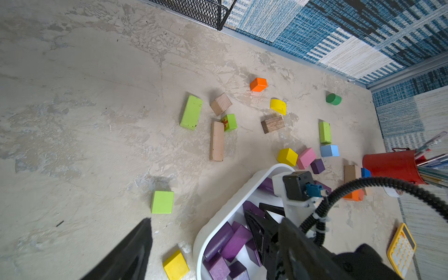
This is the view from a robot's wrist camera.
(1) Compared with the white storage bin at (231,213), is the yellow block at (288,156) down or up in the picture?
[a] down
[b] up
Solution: b
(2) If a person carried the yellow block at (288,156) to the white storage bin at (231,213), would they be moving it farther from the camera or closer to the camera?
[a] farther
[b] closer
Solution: b
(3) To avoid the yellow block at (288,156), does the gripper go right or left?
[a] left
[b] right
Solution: a
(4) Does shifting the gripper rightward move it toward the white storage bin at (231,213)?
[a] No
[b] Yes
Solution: b
